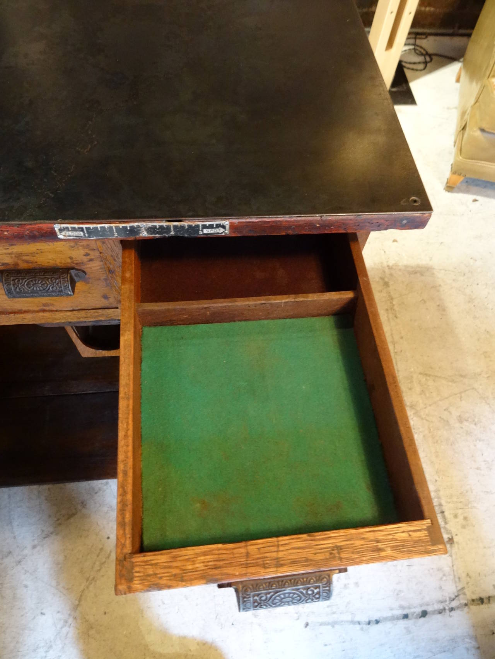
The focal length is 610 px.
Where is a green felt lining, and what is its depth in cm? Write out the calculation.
Location: (256, 432)
Opposite edges: (141, 428), (379, 440)
Apparent span = √((379 − 141)² + (440 − 428)²) = 238 px
True span ≈ 26.0 cm
Depth = focal length × true span ÷ apparent span = 610 × 26.0 ÷ 238 = 66.6 cm
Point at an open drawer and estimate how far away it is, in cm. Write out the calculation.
Location: (260, 416)
Opposite edges: (221, 239), (292, 574)
Apparent span = √((292 − 221)² + (574 − 239)²) = 342 px
True span ≈ 37.4 cm
Depth = focal length × true span ÷ apparent span = 610 × 37.4 ÷ 342 = 66.7 cm
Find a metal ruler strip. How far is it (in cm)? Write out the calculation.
Location: (140, 229)
Opposite edges: (56, 230), (227, 228)
Apparent span = √((227 − 56)² + (230 − 228)²) = 171 px
True span ≈ 17.0 cm
Depth = focal length × true span ÷ apparent span = 610 × 17.0 ÷ 171 = 60.6 cm
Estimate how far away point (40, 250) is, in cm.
66.0
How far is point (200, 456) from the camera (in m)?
0.647
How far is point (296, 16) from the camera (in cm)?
79.2
